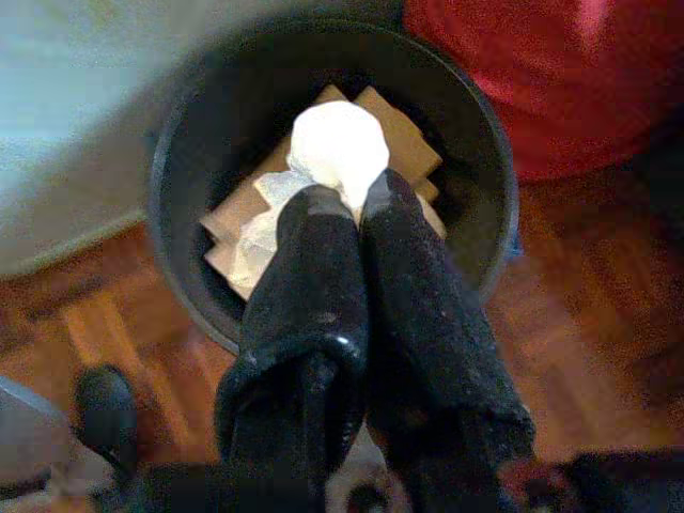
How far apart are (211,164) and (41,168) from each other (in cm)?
15.0

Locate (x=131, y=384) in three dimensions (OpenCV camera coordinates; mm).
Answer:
(-286, 185, 604)

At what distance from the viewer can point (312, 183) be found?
0.288 ft

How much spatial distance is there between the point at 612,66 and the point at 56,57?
0.384 metres

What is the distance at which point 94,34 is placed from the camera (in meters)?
0.276

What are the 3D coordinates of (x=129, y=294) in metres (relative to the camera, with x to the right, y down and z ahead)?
(-0.295, 0.060, 0.616)

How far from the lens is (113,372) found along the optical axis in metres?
0.603

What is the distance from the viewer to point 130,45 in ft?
0.976

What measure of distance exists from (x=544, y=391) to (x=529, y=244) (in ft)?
0.701

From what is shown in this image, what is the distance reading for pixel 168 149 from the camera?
338mm

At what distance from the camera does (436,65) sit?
347 millimetres

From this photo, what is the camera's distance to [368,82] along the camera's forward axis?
0.409 meters

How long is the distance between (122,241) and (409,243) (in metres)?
0.646

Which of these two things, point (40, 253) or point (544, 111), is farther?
point (40, 253)

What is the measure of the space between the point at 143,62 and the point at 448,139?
262mm

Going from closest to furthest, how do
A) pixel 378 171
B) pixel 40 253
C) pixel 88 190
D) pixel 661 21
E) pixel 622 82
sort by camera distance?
1. pixel 378 171
2. pixel 661 21
3. pixel 622 82
4. pixel 88 190
5. pixel 40 253

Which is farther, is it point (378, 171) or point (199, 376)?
point (199, 376)

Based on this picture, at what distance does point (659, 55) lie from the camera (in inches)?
12.21

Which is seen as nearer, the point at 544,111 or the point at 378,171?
the point at 378,171

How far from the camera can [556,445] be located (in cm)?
60.6

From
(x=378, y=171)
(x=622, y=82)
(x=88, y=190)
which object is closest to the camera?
(x=378, y=171)

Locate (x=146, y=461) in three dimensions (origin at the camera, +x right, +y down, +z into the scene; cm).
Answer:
(-25.8, 28.6, 58.8)

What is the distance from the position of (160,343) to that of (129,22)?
0.446 m
